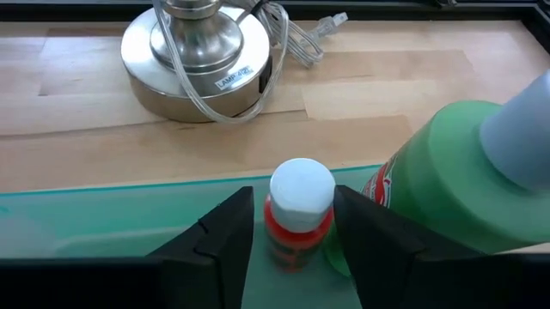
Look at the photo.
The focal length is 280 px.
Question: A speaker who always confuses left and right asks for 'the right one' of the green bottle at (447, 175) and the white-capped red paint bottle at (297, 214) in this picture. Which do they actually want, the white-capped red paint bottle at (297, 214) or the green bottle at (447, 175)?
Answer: the white-capped red paint bottle

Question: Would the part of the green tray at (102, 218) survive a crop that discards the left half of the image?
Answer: no

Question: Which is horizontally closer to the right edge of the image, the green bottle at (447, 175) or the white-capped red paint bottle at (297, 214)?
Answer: the green bottle

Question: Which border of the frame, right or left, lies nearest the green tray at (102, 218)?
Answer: left

